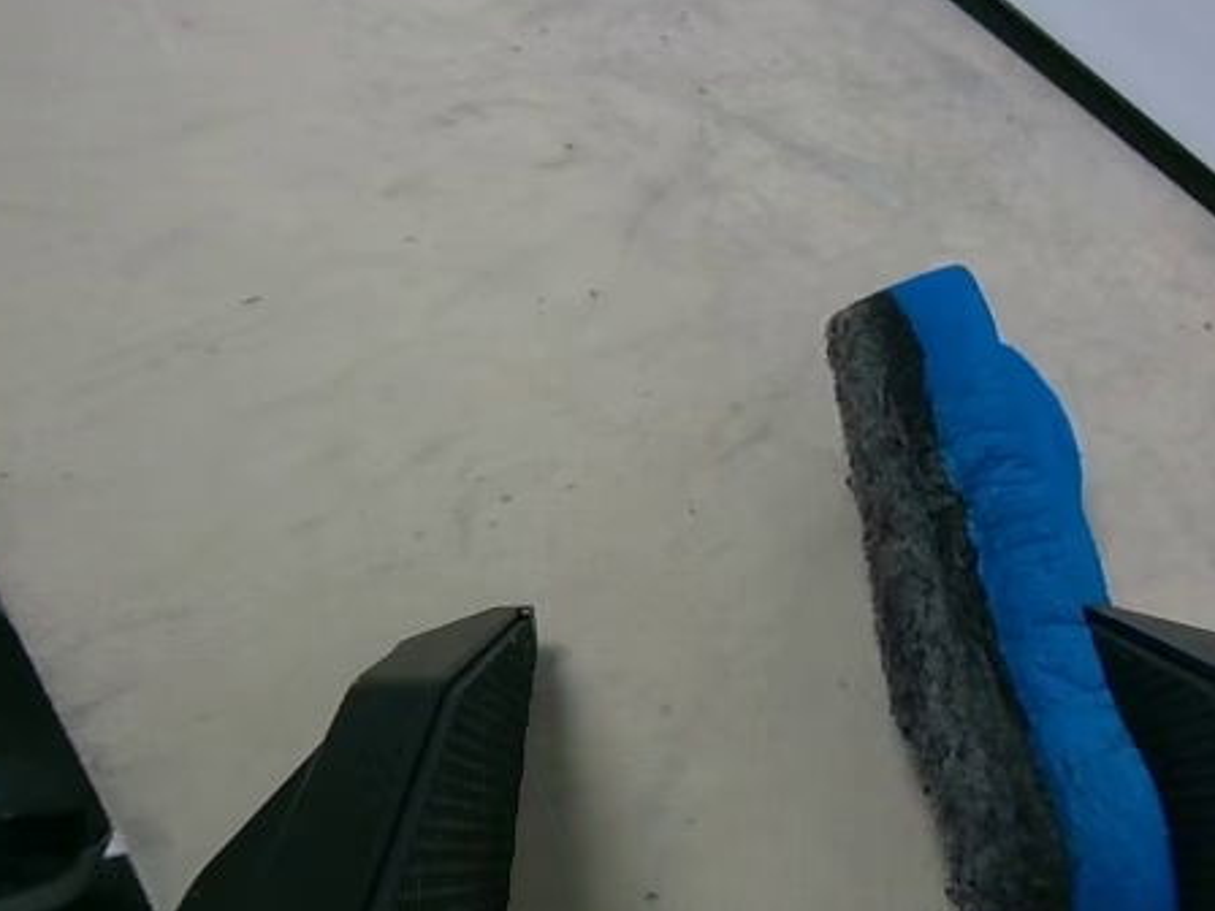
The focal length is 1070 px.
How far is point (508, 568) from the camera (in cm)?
11.6
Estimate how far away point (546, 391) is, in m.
0.131
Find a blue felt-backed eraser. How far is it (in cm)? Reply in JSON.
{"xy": [1010, 627], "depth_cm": 9.3}
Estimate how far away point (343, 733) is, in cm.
7.2
